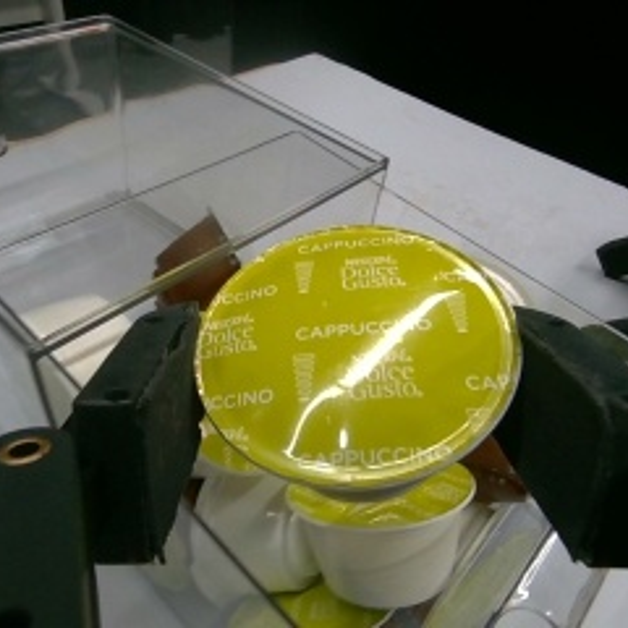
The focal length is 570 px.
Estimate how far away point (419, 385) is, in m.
0.09
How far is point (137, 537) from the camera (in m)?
0.08
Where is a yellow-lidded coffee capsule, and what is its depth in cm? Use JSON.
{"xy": [357, 359], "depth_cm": 8.9}
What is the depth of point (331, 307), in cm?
9.5
